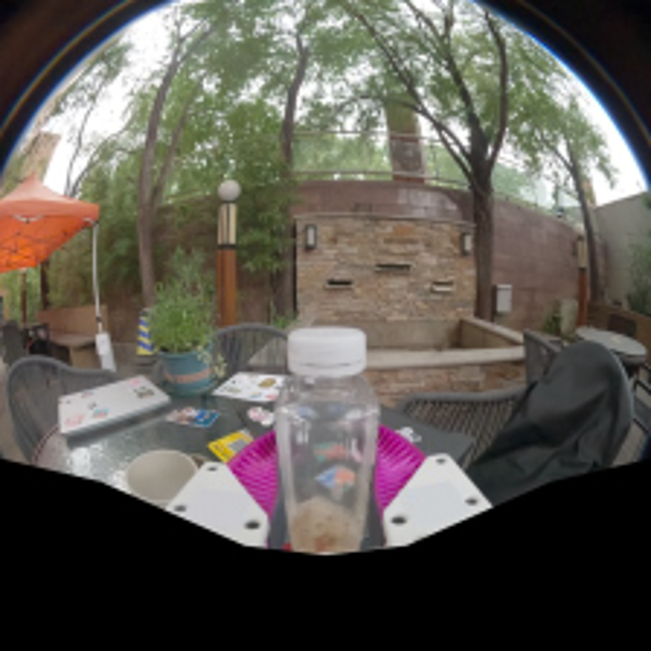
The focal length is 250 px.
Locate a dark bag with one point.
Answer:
[562,422]

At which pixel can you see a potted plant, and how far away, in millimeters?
(184, 326), 542 millimeters

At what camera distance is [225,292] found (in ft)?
8.039

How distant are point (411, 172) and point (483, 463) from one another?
3.704 m

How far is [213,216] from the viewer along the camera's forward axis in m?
2.723

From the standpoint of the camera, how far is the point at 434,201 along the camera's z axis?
3.059 m

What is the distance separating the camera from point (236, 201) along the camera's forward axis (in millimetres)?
2411

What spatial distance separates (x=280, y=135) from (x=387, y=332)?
317.7 centimetres

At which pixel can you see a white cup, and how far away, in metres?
(161, 469), 0.207 metres

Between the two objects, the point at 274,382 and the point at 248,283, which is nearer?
the point at 274,382

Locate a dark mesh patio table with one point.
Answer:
(431, 440)

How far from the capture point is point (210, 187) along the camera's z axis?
264.0 cm

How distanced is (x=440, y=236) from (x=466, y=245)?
0.405 meters

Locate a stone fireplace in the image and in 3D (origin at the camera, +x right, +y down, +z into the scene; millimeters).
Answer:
(387, 263), at (795, -798, 3193)

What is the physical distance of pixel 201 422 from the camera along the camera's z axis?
1.400 feet

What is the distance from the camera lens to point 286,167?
8.780 ft

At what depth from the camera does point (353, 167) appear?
303.7 cm

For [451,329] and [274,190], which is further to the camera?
[451,329]

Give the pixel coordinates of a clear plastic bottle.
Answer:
(326, 451)

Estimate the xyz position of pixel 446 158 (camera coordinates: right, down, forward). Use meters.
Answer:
(1.810, -2.520, 2.913)

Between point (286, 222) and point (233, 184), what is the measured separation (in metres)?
0.850

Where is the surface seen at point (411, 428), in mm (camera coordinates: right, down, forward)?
(134, 167, 366)
